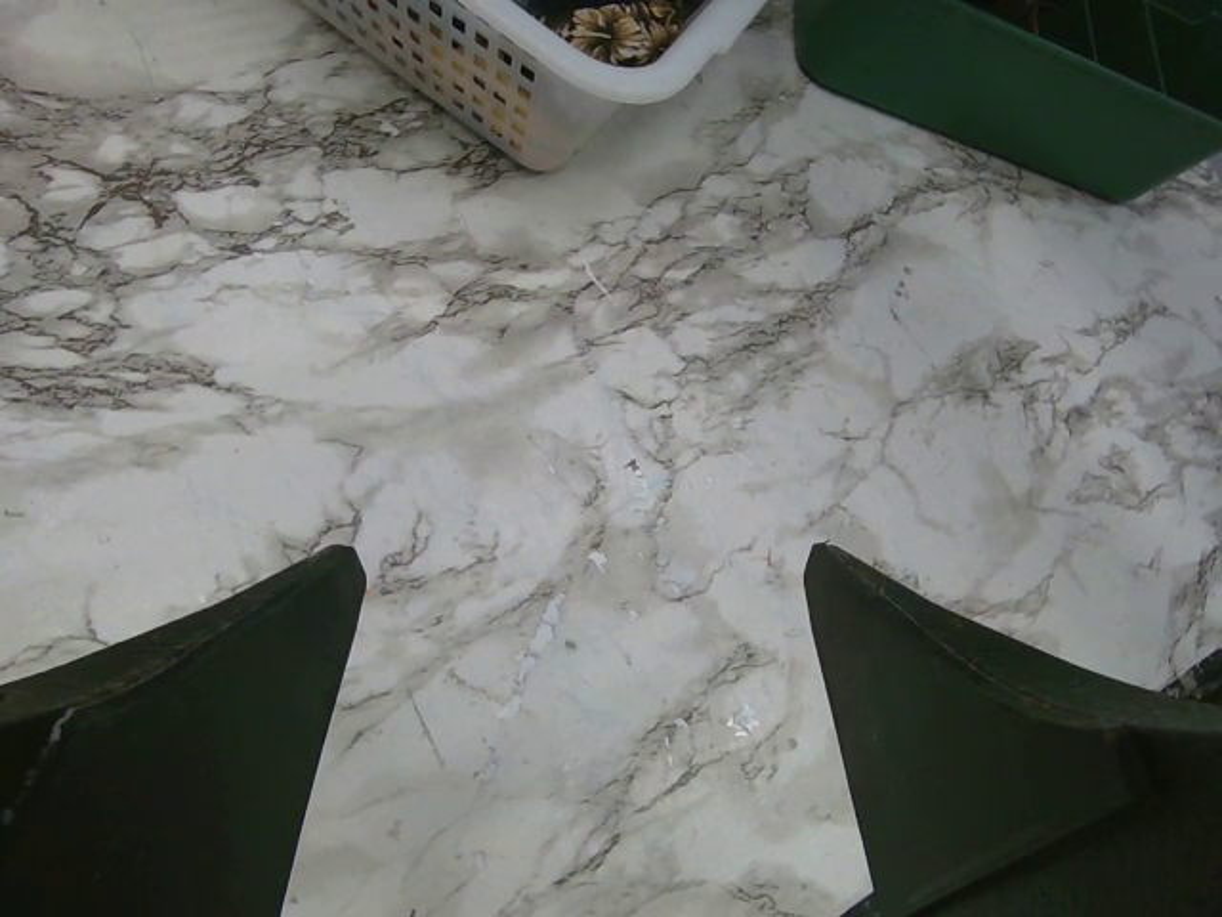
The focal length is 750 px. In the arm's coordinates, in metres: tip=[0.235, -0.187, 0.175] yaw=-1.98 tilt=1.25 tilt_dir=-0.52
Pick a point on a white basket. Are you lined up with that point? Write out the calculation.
White basket: pixel (482, 58)
Where the gripper would land if lowered straight down: (459, 654)
Gap right in the picture: about -0.020 m (measured in the arm's xy plane; from this camera angle, the point appears right of the landing spot)
Gap up in the picture: about 0.224 m
Picture right, in the arm's axes = (cos(yaw), sin(yaw)) = (cos(-1.98), sin(-1.98)) = (-0.398, -0.917)
Picture up, in the arm's axes = (-sin(yaw), cos(yaw)) = (0.917, -0.398)
Move = gap right * picture right + gap up * picture up = -0.020 * (-0.398, -0.917) + 0.224 * (0.917, -0.398) = (0.213, -0.071) m
Goal = tip + move = (0.235, -0.187) + (0.213, -0.071) = (0.448, -0.258) m
Distance to move = sqrt(0.213^2 + (-0.071)^2) = 0.225 m
Lined up (within 0.02 m)? 0.225 >= 0.02, so no
